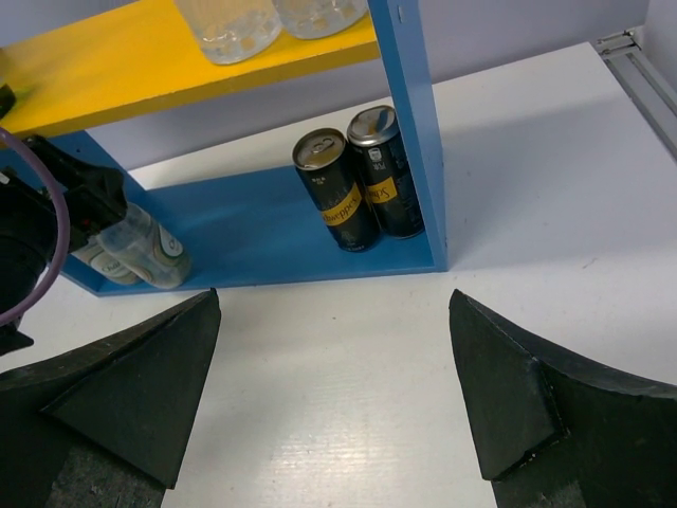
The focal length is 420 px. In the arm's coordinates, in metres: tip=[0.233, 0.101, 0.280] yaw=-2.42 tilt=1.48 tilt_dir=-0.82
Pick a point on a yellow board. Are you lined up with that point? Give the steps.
Yellow board: pixel (125, 62)
Going straight down, the gripper lands at: (440, 441)
Gap right in the image ≈ -0.186 m
Gap up in the image ≈ 0.245 m
Image right, in the arm's axes = (cos(yaw), sin(yaw)) = (cos(-2.42), sin(-2.42)) = (-0.751, -0.661)
Image up, in the arm's axes = (-sin(yaw), cos(yaw)) = (0.661, -0.751)
Move = gap right * image right + gap up * image up = -0.186 * (-0.751, -0.661) + 0.245 * (0.661, -0.751) = (0.302, -0.061) m
New position = tip + move = (0.233, 0.101) + (0.302, -0.061) = (0.535, 0.040) m
Length of the move = sqrt(0.302^2 + (-0.061)^2) = 0.308 m
Lined up (within 0.02 m)? 0.308 >= 0.02, so no
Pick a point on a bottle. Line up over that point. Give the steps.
Bottle: pixel (138, 240)
Going straight down, the gripper lands at: (440, 441)
Gap right in the image ≈ -0.312 m
Gap up in the image ≈ 0.215 m
Image right, in the arm's axes = (cos(yaw), sin(yaw)) = (cos(-2.42), sin(-2.42)) = (-0.751, -0.661)
Image up, in the arm's axes = (-sin(yaw), cos(yaw)) = (0.661, -0.751)
Move = gap right * image right + gap up * image up = -0.312 * (-0.751, -0.661) + 0.215 * (0.661, -0.751) = (0.376, 0.045) m
New position = tip + move = (0.233, 0.101) + (0.376, 0.045) = (0.609, 0.146) m
Length of the move = sqrt(0.376^2 + 0.045^2) = 0.379 m
Lined up before the move (within 0.02 m)? 0.379 >= 0.02, so no
